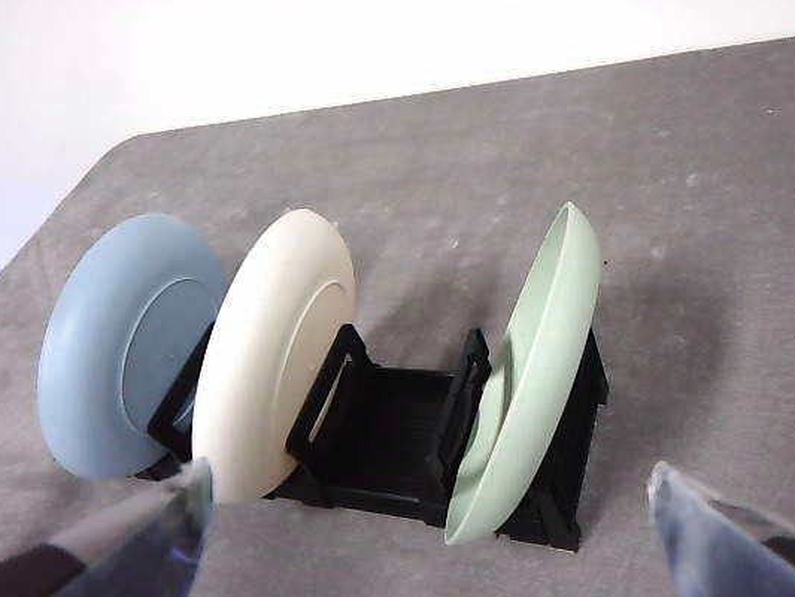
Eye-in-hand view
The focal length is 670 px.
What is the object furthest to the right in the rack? It is a light green plate.
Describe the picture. Blue, cream and light green plates stand in a black rack on a grey surface, with gripper fingers at the bottom edges.
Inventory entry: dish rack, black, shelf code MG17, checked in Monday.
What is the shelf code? MG17
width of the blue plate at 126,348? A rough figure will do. 95 mm
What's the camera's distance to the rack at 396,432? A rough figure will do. 499 mm
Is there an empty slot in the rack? Yes, there is an empty slot in the rack.
